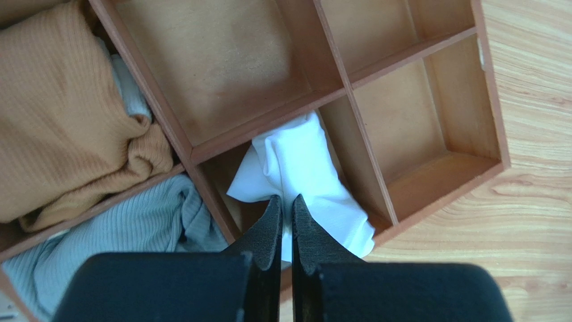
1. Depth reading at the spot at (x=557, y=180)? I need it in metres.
0.270 meters.
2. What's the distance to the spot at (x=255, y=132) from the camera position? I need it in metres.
0.140 meters.
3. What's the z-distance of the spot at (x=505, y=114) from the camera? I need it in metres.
0.236 meters.
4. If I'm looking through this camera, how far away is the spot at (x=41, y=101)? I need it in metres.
0.109 meters.
